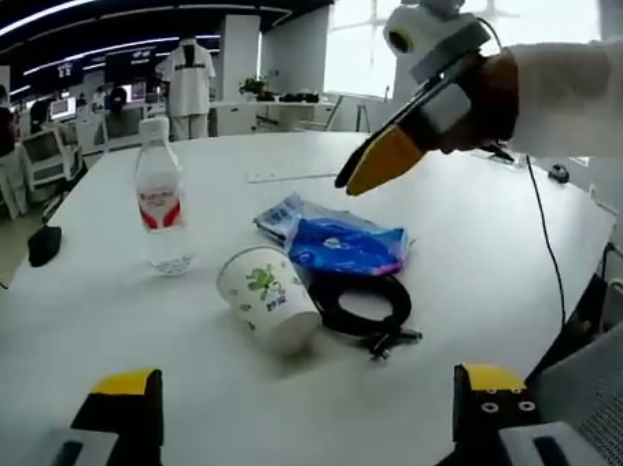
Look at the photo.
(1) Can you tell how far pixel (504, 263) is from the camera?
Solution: 379mm
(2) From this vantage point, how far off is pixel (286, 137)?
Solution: 1084mm
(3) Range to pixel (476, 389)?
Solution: 78mm
